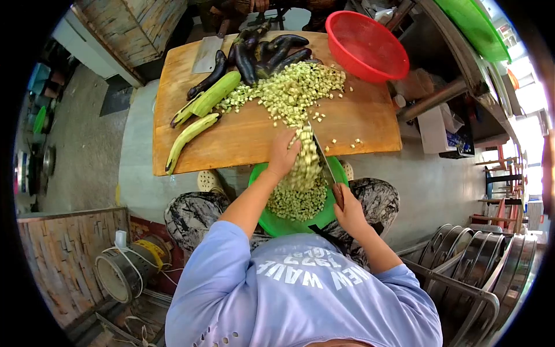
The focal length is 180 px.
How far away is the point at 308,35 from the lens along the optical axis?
54.3 centimetres

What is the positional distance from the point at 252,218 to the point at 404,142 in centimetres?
97.0

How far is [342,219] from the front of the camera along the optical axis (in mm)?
404

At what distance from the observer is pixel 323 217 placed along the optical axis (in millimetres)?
698

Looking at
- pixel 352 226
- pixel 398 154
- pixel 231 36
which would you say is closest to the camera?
pixel 352 226

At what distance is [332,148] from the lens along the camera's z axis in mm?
521

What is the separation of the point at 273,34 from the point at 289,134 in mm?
455

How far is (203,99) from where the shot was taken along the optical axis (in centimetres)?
42.1

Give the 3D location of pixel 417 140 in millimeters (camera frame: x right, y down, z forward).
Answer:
(807, -207, 841)

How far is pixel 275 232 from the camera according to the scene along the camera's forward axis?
0.581 metres

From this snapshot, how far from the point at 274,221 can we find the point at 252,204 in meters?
0.312

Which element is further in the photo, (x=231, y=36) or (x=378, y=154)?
(x=378, y=154)

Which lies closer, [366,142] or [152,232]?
[366,142]

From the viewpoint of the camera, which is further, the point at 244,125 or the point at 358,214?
the point at 244,125

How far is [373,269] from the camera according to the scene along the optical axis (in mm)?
362

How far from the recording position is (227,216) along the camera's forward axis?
0.357m

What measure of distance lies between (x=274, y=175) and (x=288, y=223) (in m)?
0.308

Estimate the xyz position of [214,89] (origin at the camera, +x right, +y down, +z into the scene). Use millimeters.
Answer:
(-196, -241, 433)

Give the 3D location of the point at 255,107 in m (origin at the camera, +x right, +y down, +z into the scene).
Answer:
(-0.088, -0.203, 0.503)

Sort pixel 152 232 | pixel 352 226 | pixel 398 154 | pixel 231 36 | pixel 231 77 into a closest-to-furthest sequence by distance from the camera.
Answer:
pixel 352 226 → pixel 231 77 → pixel 231 36 → pixel 152 232 → pixel 398 154

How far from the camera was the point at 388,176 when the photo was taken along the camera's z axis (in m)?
0.931

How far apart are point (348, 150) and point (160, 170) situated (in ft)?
1.948

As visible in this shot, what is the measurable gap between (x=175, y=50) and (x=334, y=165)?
0.798 meters
